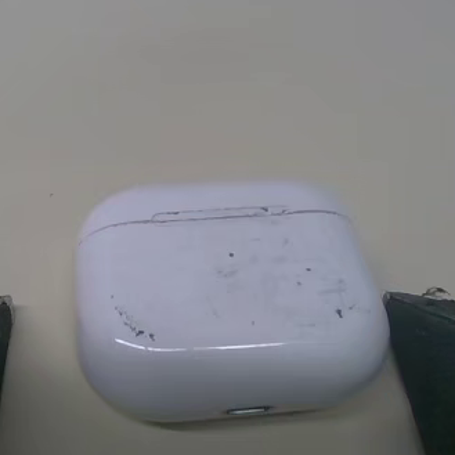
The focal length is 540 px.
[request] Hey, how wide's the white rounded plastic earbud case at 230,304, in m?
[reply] Around 0.050 m.
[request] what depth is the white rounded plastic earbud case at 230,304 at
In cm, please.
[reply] Around 8.6 cm.
